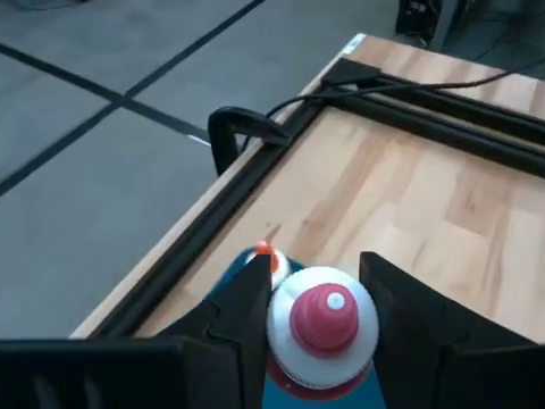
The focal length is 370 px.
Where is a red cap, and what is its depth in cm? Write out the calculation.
Pixel: (323, 318)
Edge pixels: (324, 284), (324, 357)
Span in the image = 357 − 284 = 73 px
Physical span ≈ 1.6 cm
Depth = focal length × physical span / span in the image = 370 × 1.6 / 73 = 8.1 cm
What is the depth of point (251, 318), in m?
0.07
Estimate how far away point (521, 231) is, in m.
0.35
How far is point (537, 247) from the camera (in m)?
0.34
